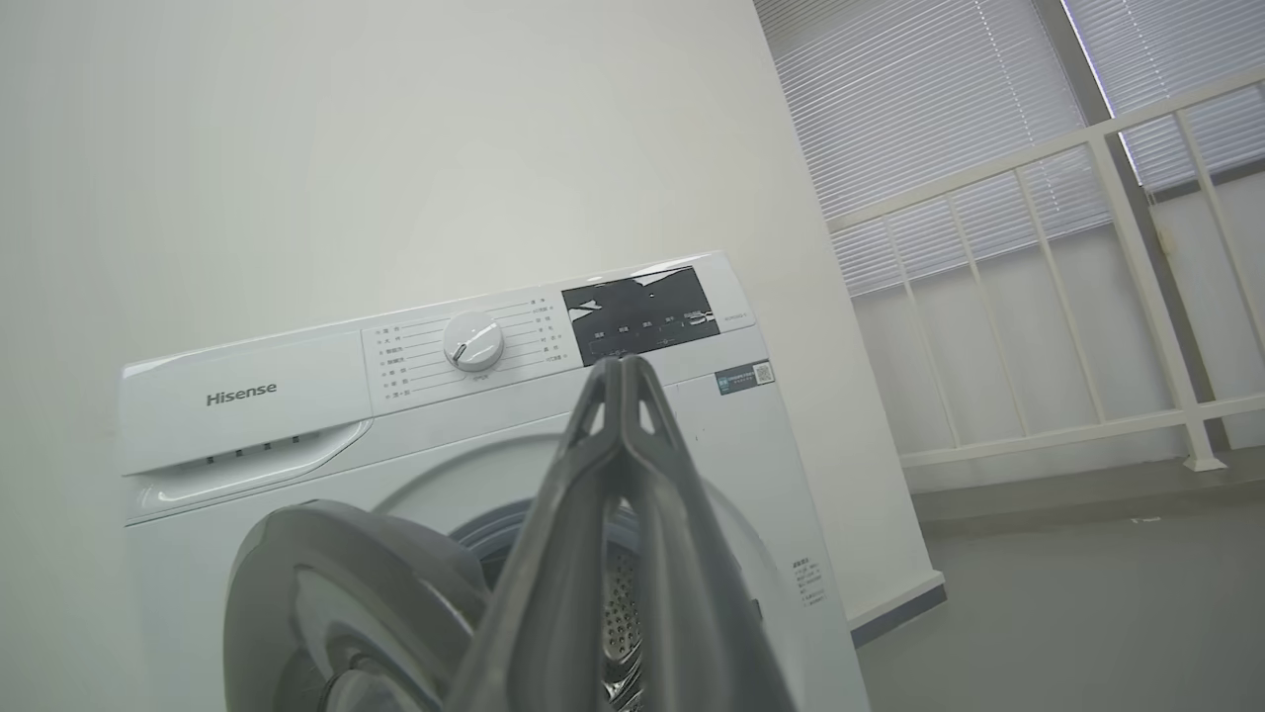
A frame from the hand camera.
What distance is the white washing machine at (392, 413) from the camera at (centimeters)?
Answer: I'd say 43.4cm.
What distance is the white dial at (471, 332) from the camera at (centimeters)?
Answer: I'd say 45.8cm.
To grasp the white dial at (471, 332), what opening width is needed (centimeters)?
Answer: Looks like 5.7cm.
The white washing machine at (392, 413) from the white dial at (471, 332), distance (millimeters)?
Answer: Just about 100mm.
